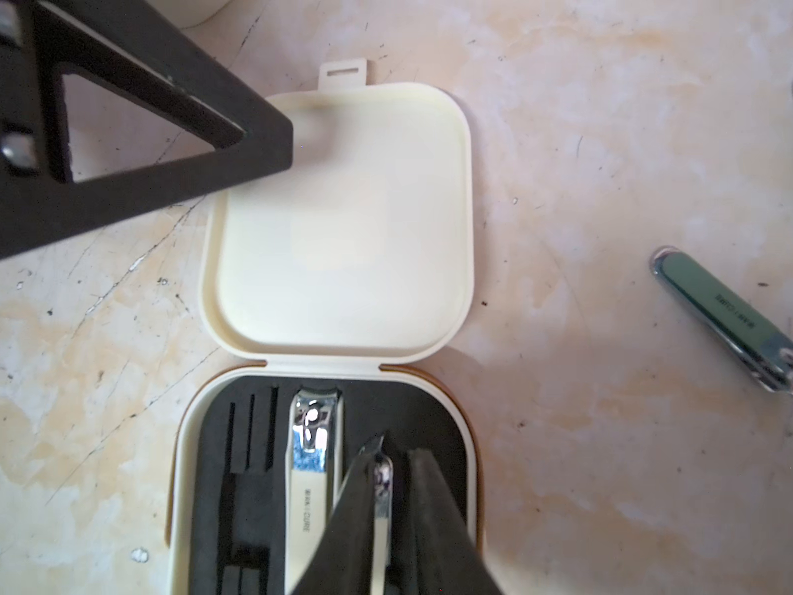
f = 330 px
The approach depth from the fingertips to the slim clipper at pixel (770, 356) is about 29 mm.
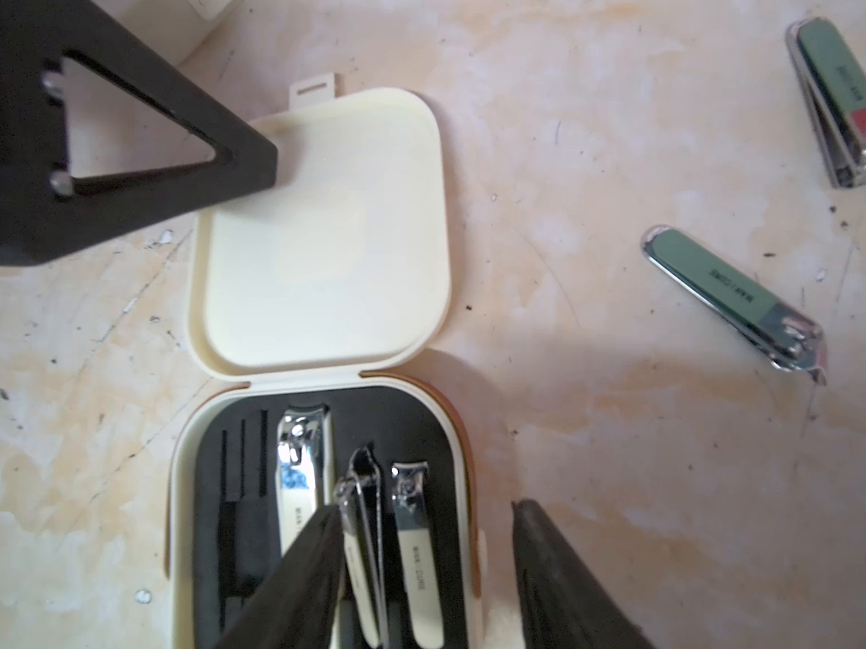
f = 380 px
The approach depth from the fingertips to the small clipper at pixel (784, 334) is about 38 mm.
